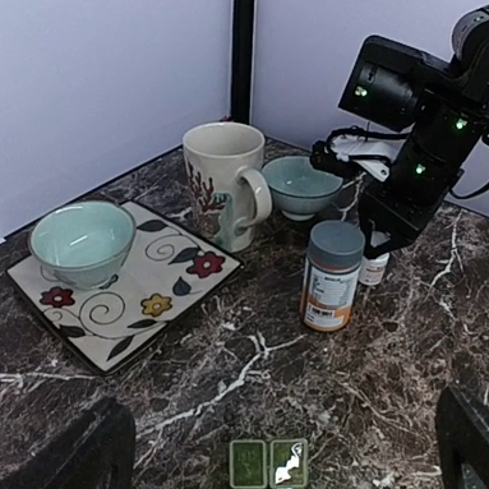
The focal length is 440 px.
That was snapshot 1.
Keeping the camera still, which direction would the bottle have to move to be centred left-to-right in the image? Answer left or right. left
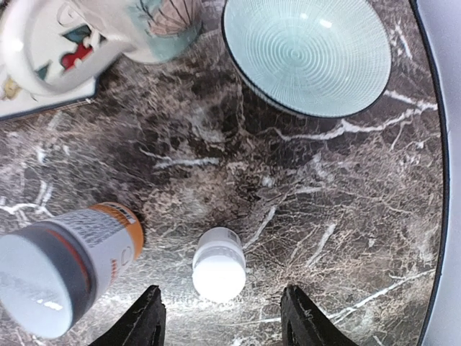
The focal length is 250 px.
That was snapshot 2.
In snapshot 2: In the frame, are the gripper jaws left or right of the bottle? right
